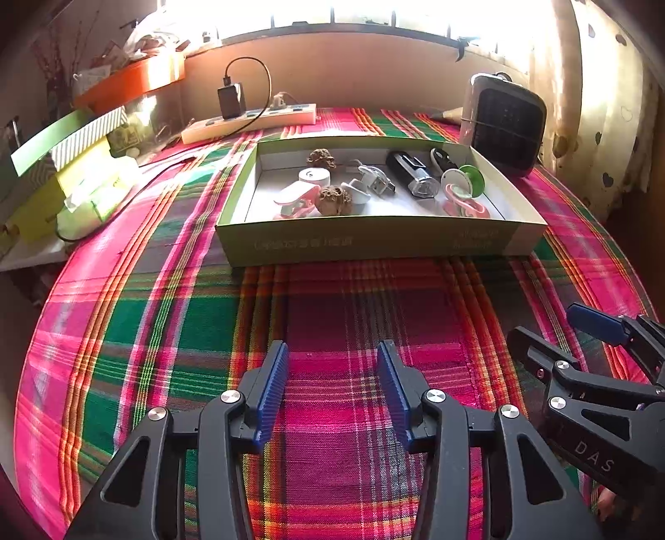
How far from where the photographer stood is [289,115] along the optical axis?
35.9 centimetres

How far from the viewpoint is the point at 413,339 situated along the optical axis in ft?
0.431

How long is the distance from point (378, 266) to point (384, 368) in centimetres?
7.7

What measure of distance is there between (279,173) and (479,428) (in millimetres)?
264

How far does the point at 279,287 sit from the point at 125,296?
0.427ft

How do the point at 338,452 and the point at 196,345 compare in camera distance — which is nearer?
the point at 338,452

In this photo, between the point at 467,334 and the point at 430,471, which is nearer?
the point at 430,471

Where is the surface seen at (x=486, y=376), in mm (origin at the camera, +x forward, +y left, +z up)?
(114, -84, -51)

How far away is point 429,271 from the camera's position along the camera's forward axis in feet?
0.529

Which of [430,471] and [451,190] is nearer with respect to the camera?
[430,471]

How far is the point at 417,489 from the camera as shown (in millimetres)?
81

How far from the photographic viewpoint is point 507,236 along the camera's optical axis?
6.02 inches

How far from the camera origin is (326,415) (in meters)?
0.107

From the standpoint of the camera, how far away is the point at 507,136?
227 mm

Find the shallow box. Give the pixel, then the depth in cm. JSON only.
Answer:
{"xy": [374, 245], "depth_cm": 15.4}

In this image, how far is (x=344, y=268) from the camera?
0.535 feet

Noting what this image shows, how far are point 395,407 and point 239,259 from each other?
0.412 ft

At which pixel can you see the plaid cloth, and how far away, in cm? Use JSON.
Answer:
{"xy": [333, 316], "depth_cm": 14.2}

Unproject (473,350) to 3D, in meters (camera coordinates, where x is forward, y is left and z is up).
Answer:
(0.125, -0.079, -0.038)
